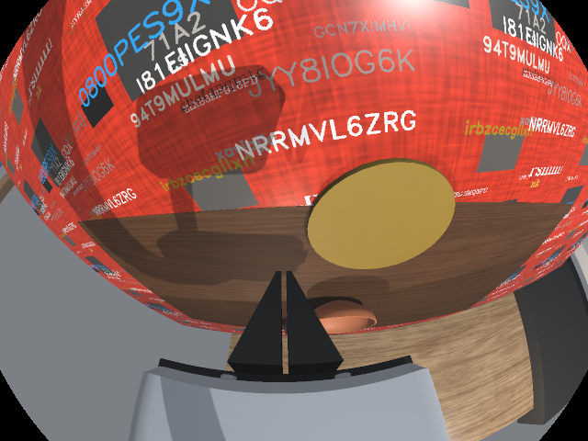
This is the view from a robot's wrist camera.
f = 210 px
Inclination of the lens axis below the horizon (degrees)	42
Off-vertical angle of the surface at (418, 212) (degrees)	90
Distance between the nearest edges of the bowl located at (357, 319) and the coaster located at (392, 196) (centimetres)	5.8
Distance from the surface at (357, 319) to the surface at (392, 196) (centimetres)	20.0
